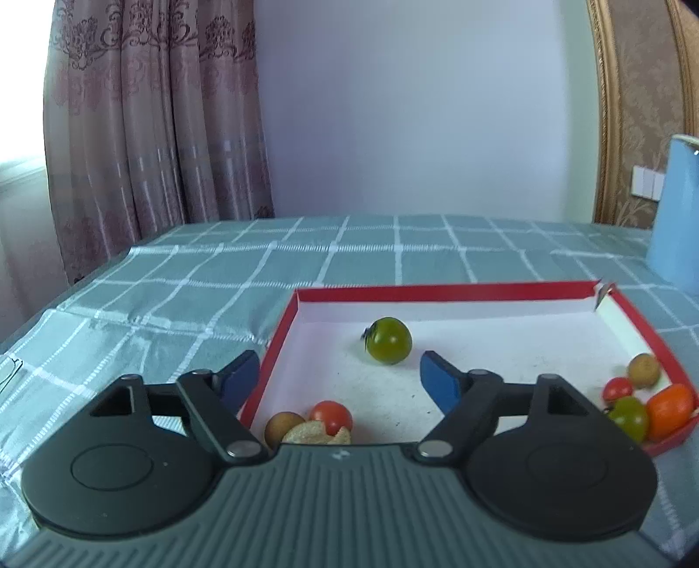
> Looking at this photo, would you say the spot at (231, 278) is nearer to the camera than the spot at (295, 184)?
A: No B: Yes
B: Yes
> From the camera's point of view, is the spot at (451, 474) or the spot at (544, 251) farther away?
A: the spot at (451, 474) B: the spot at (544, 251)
B: the spot at (544, 251)
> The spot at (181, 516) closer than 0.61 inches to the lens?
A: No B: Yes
A: No
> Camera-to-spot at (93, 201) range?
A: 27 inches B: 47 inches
A: 27 inches
